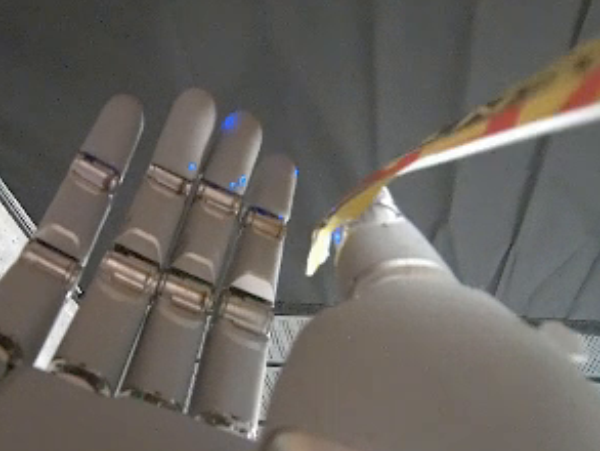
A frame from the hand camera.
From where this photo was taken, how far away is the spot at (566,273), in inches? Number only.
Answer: 27.8
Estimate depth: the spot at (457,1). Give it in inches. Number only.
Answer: 19.2
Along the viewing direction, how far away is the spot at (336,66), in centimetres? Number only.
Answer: 53.0
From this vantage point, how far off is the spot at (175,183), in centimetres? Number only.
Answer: 12.0
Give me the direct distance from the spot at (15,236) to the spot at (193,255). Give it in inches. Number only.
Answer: 34.6
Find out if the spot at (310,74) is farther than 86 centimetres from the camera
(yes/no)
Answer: no
